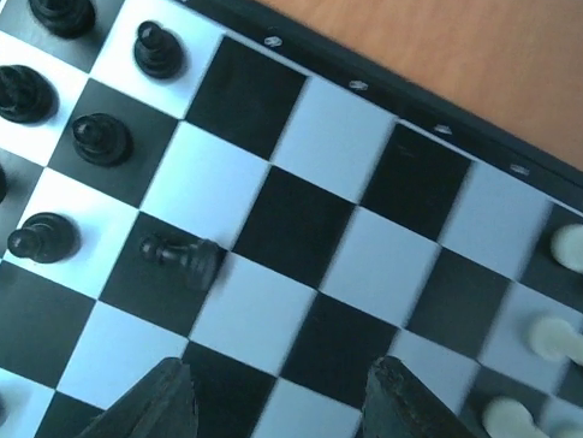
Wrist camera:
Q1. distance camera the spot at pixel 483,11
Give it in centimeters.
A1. about 18.0 centimeters

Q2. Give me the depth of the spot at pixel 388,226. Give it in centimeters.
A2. about 16.1 centimeters

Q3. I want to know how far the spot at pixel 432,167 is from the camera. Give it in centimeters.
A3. about 16.2 centimeters

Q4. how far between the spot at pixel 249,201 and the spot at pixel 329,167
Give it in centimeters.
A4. about 2.9 centimeters

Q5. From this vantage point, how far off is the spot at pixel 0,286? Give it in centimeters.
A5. about 14.2 centimeters

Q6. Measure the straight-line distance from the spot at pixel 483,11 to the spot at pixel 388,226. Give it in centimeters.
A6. about 9.3 centimeters

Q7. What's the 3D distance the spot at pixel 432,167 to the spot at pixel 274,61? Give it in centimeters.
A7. about 6.4 centimeters

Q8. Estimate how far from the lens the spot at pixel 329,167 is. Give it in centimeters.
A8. about 15.7 centimeters

